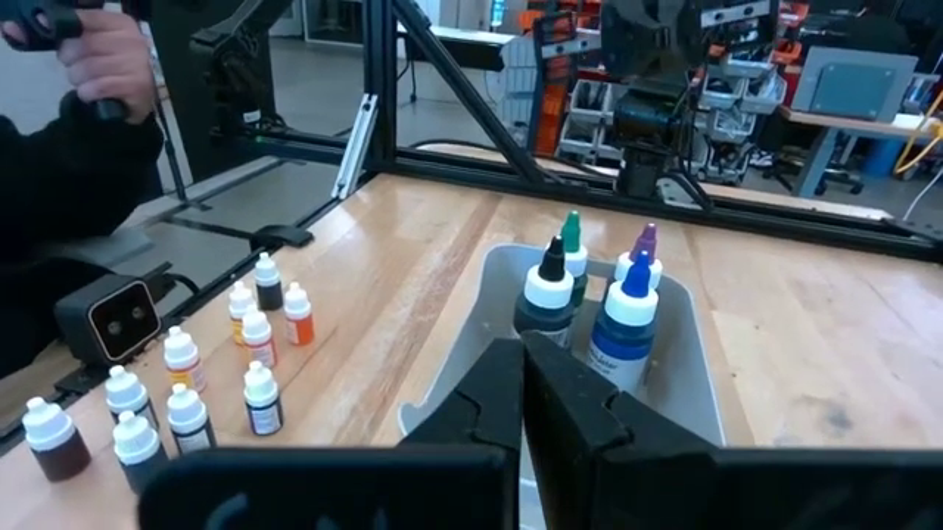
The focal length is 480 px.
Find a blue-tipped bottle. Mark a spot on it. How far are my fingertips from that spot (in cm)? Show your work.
Where the fingertips would meet: pixel (520, 348), depth: about 10.9 cm
Blue-tipped bottle: pixel (624, 330), depth: about 26.6 cm
Forward = object depth - fingertip depth = 26.6 - 10.9 = 15.7 cm
Right of the fingertips: about 7.3 cm
Down from the fingertips: about 1.7 cm
Distance = sqrt(forward^2 + right^2 + down^2) = sqrt(15.7^2 + 7.3^2 + 1.7^2) = 17.4 cm
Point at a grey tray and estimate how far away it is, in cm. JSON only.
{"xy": [679, 387], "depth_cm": 26.9}
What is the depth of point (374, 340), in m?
0.368
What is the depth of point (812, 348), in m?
0.403
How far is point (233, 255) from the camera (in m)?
2.015
